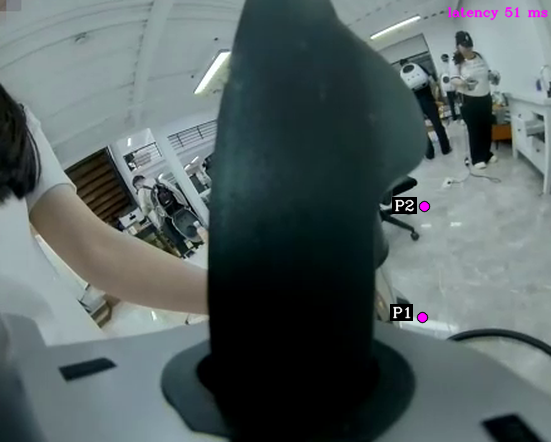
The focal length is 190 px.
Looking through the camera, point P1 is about 0.8 m away.
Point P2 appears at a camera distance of 1.4 m.
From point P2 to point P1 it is 1.1 m.
